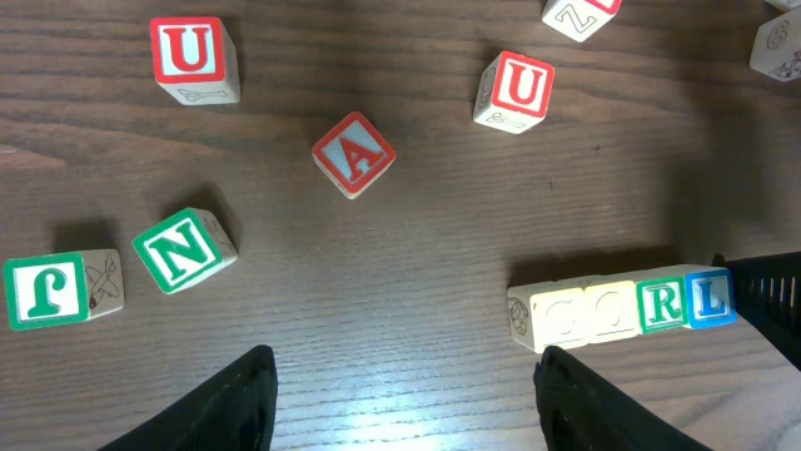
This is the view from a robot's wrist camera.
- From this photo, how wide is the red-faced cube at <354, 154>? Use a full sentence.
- To fit around the red-faced cube at <354, 154>, the fingers should spread 3.1 cm.
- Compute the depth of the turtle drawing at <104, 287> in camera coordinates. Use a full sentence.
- In this image, the depth of the turtle drawing at <104, 287> is roughly 18.5 cm.
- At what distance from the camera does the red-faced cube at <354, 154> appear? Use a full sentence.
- The range from the camera to the red-faced cube at <354, 154> is 19.2 cm.
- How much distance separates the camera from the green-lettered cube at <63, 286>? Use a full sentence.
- The z-distance from the camera to the green-lettered cube at <63, 286> is 17.1 cm.
